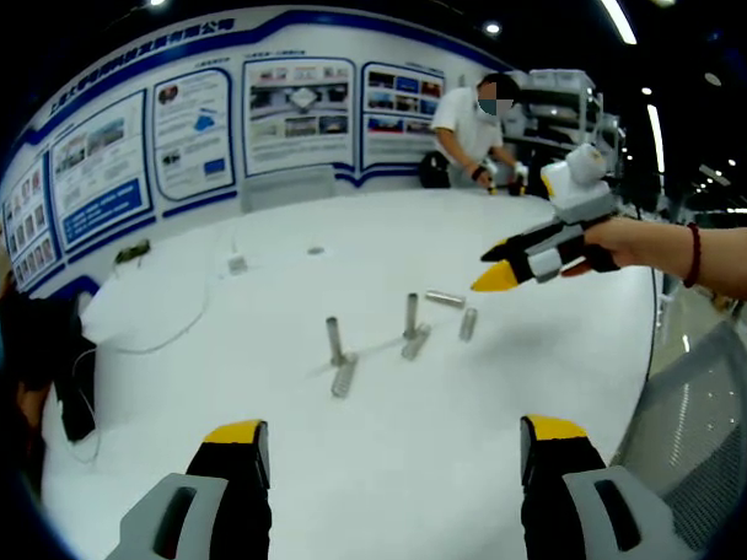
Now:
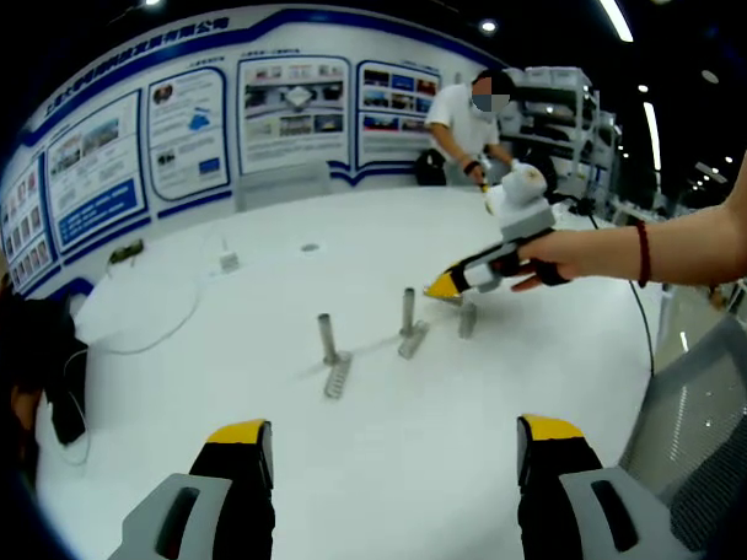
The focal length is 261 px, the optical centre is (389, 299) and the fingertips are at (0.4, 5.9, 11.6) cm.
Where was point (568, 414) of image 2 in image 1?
[569, 414]
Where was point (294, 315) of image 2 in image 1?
[301, 317]
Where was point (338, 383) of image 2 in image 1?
[344, 384]
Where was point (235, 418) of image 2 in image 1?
[235, 417]
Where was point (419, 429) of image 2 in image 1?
[421, 427]
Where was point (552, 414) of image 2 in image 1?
[555, 414]
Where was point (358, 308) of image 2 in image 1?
[363, 312]
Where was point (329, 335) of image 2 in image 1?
[337, 338]
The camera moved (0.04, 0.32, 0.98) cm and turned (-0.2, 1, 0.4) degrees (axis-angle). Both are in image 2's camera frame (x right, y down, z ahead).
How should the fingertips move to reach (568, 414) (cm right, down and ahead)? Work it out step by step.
Same point in image 1: (569, 414)
Lens distortion: too large to triangulate
Depth by eye ≈ 19.3 cm
Right of the camera ≈ 17.5 cm
Down from the camera ≈ 11.3 cm
Offset = (right, down, depth) - fingertips = (17.5, 11.3, 19.3) - (0.4, 5.9, 11.6) = (17.1, 5.4, 7.7) cm
Between the fingers? no
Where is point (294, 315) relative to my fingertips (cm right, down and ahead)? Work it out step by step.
Same point in image 1: (301, 317)
Lens distortion: small
Corrected for the turn = (301, 317) rotated by (0.2, -1, -0.4) degrees = (296, 317)
Disparity in x = 296 - 294 = 2 px, too small to triangulate
Depth by eye ≈ 32.9 cm
Right of the camera ≈ -12.6 cm
Down from the camera ≈ 2.1 cm
Offset = (right, down, depth) - fingertips = (-12.6, 2.1, 32.9) - (0.4, 5.9, 11.6) = (-13.0, -3.8, 21.3) cm
Between the fingers? no
